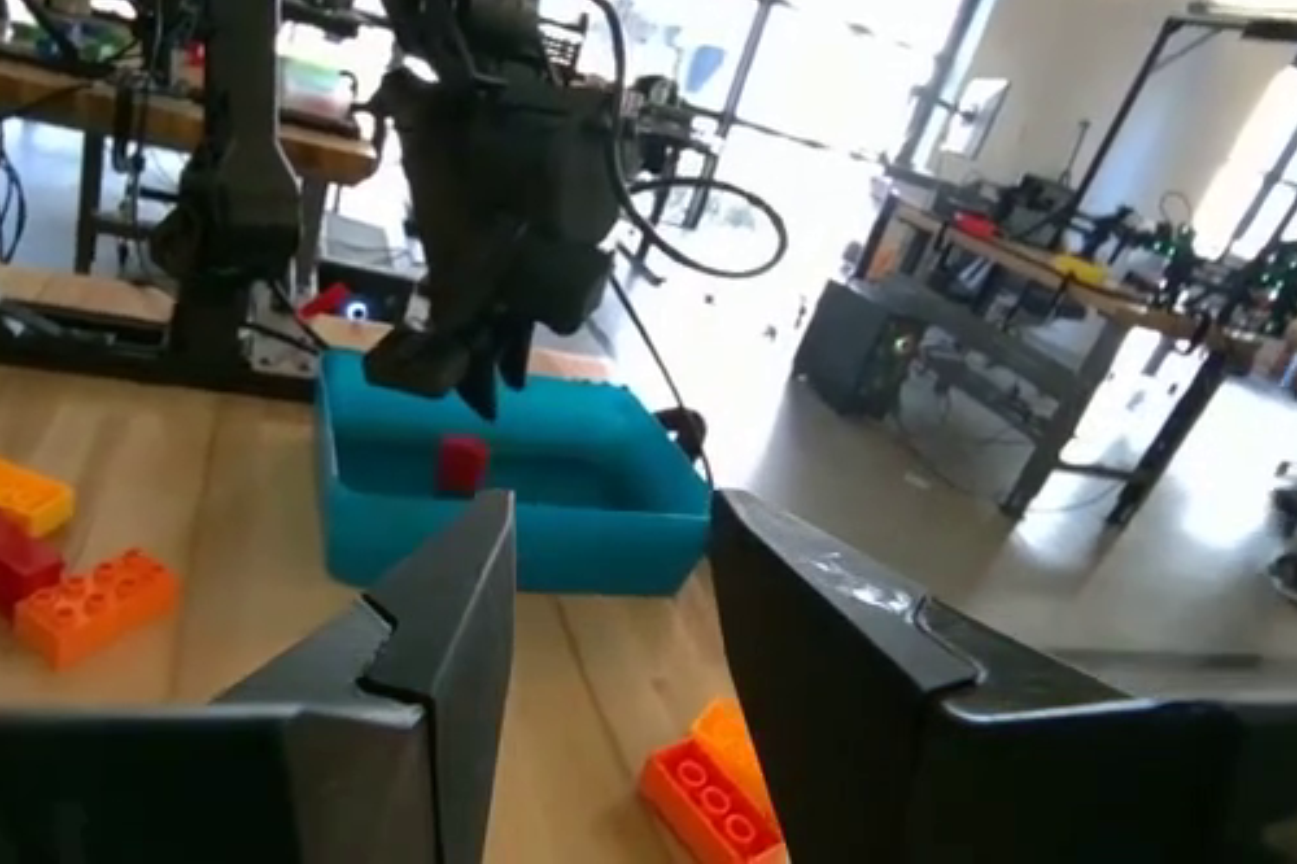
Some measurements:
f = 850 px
What's the distance to the orange-red block near [76, 616] from the camera position? Reply in plain English.
Answer:
The orange-red block near [76, 616] sits 38 cm from the camera.
What's the distance to the blue tray near [590, 463] from the camera position? Reply in plain English.
Answer:
The blue tray near [590, 463] sits 69 cm from the camera.
Test: the orange-red block near [76, 616] width greater than 4.9 cm? True or false?
Answer:
false
